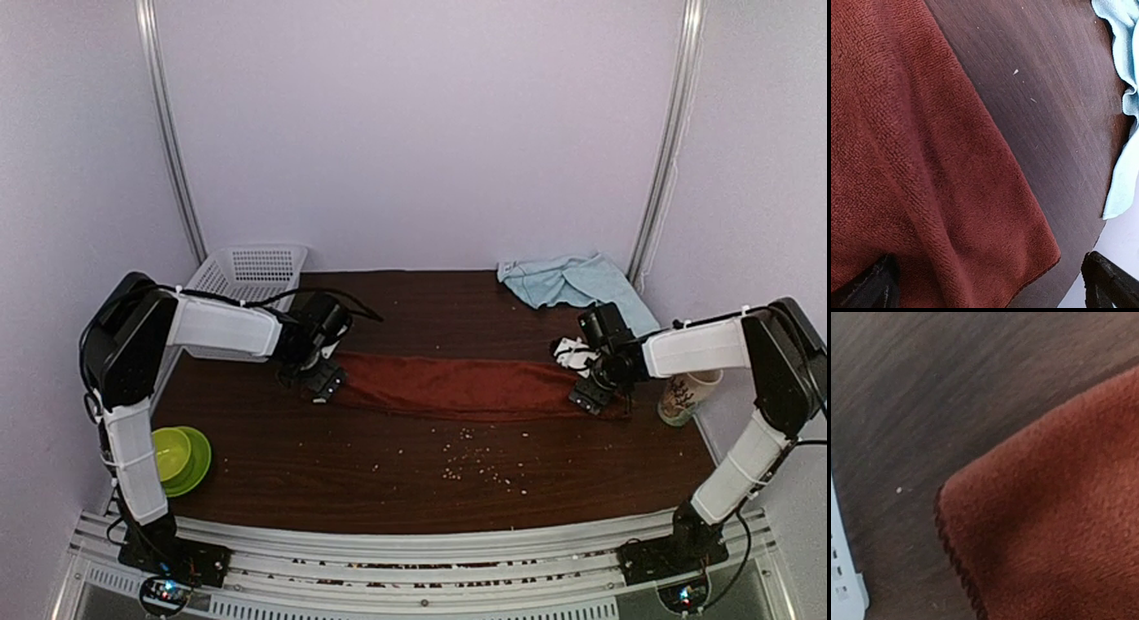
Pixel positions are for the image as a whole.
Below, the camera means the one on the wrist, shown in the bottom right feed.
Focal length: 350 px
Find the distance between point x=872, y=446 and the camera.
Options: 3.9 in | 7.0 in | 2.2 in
7.0 in

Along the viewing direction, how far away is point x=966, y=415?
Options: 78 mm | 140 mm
140 mm

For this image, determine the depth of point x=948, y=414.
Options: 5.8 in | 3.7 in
5.8 in

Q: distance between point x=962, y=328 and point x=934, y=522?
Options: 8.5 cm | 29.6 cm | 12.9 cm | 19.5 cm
8.5 cm

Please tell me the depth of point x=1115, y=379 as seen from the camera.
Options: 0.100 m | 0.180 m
0.100 m

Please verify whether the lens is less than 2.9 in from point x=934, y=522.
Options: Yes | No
No

